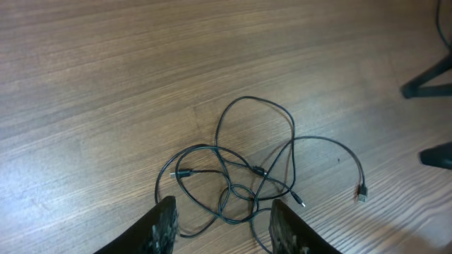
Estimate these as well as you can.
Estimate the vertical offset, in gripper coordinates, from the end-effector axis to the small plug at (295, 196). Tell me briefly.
It's 19.5 cm down in the gripper's frame.

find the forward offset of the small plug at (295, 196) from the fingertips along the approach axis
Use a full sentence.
Along the tool axis, the small plug at (295, 196) sits beyond the tool tip by 21.7 cm.

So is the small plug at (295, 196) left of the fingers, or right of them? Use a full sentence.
In this image, the small plug at (295, 196) sits on the gripper's right.

